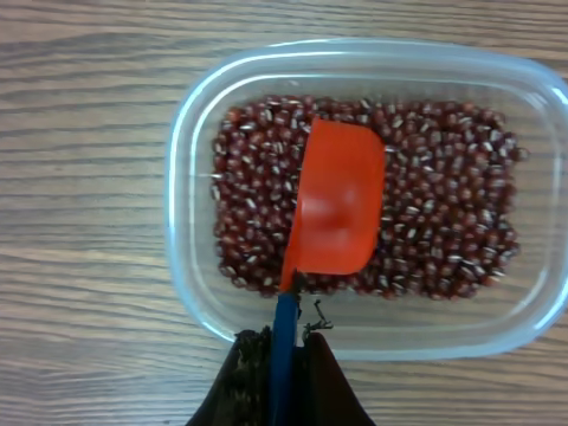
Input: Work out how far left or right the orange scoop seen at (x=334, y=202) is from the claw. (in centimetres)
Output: right 1.4 centimetres
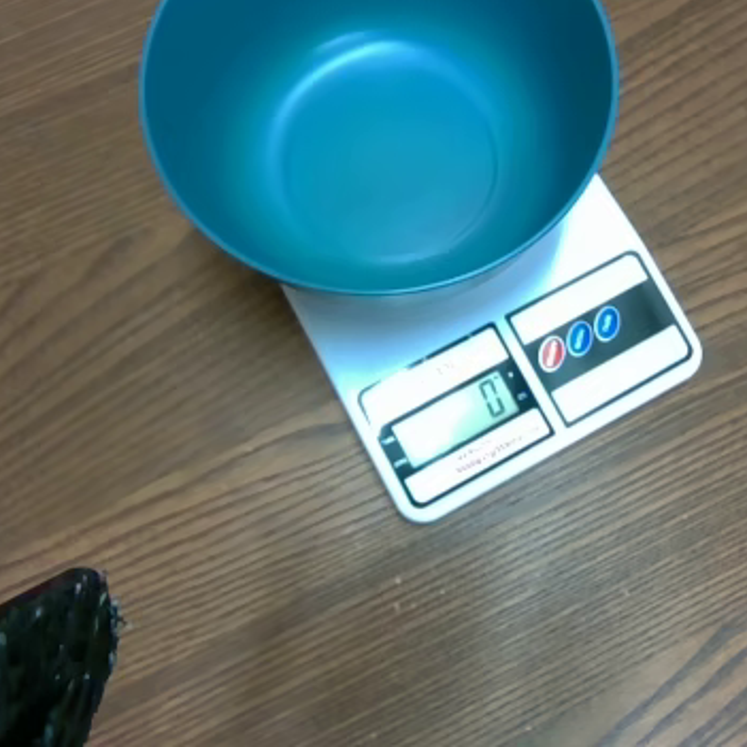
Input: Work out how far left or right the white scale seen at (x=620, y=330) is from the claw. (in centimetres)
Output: right 7.5 centimetres
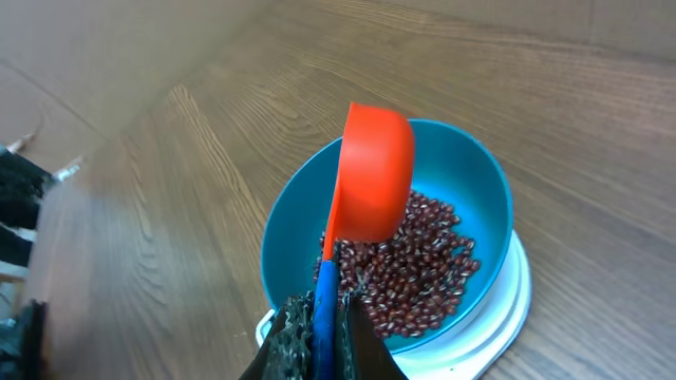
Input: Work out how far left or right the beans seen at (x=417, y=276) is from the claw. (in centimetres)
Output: right 5.6 centimetres
